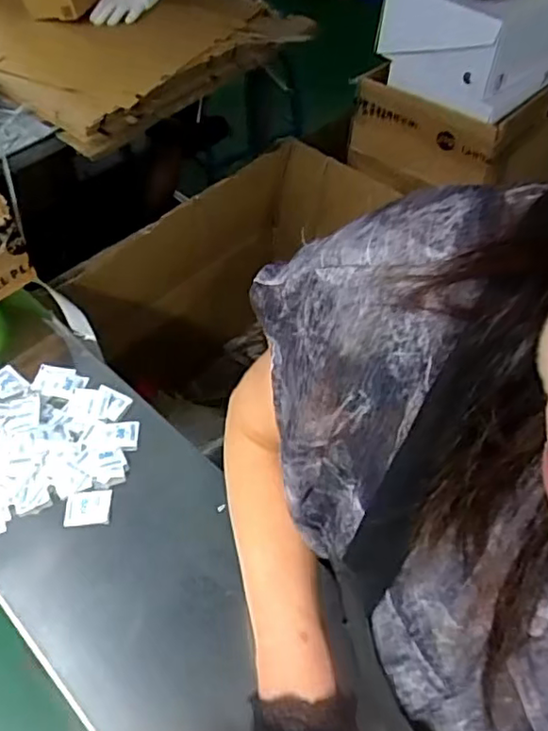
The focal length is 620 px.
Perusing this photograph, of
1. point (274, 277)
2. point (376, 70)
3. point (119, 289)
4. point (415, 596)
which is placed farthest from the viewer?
point (119, 289)

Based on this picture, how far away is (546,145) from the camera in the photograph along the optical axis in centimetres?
115.4

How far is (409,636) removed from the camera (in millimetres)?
287

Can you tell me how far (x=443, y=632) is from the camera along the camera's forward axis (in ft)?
0.881

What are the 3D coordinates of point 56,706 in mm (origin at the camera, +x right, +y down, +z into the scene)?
(-189, 294, 547)

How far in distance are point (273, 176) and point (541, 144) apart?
52.9 centimetres

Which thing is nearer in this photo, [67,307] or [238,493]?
[238,493]

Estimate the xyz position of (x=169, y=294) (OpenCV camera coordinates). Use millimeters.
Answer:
(-239, -162, 1383)

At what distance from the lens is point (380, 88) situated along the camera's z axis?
1.087m

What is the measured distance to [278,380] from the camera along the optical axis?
13.57 inches

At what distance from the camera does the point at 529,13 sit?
0.939m

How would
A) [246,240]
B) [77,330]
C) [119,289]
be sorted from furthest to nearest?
[246,240] → [119,289] → [77,330]

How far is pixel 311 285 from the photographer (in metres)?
0.266

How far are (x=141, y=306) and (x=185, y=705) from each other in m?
0.930

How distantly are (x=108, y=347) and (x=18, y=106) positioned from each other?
519 mm

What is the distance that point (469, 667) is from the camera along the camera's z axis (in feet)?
0.877

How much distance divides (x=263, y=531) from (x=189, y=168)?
1.810 metres

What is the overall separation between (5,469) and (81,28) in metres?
0.948

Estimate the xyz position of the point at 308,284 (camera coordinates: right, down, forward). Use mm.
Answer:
(15, -36, 268)

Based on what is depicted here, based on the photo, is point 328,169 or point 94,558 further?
point 328,169

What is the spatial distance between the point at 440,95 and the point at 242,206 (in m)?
0.467

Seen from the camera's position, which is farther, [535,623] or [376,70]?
[376,70]

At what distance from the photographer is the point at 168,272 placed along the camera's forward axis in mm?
1325
